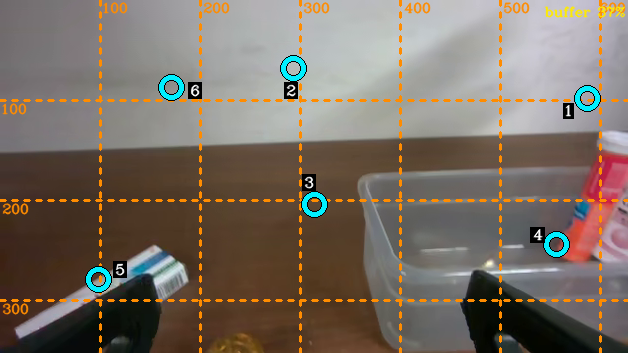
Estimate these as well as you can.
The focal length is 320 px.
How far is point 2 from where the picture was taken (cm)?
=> about 56.2 cm
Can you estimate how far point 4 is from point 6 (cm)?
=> about 61.2 cm
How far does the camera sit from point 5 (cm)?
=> about 29.1 cm
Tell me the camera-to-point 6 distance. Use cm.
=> about 55.8 cm
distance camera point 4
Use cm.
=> about 36.1 cm
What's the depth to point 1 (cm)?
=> about 64.1 cm
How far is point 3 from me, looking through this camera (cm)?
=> about 44.1 cm
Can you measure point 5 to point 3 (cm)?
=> about 25.6 cm
